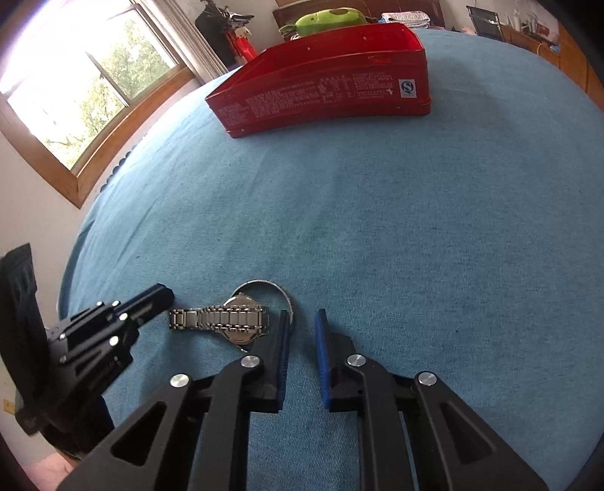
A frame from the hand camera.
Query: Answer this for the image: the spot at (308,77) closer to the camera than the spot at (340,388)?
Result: No.
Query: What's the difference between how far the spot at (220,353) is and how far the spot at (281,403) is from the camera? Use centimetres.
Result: 7.0 centimeters.
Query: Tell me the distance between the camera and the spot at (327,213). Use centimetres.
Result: 15.4 centimeters.
